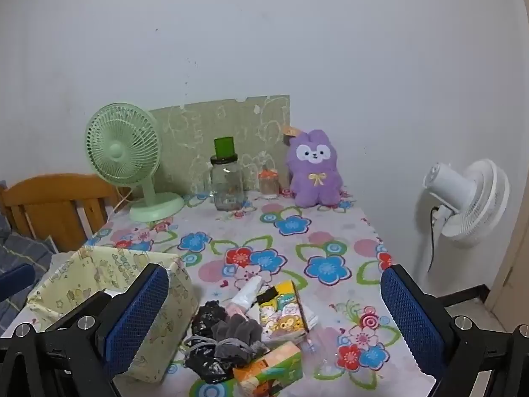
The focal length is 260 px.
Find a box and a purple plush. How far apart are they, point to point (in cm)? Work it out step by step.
Box: pixel (277, 370), depth: about 21.6 cm
Purple plush: pixel (312, 157), depth: about 68.0 cm
Gap across the image: about 28.6 cm
Depth gap = 68.0 - 21.6 = 46.4 cm
Total distance = sqrt(gap across the image^2 + depth gap^2) = sqrt(28.6^2 + 46.4^2) = 54.5 cm
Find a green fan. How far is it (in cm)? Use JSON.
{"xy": [123, 144], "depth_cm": 53.3}
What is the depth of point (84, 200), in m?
0.804
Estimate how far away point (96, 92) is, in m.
0.693
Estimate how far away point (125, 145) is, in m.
0.534
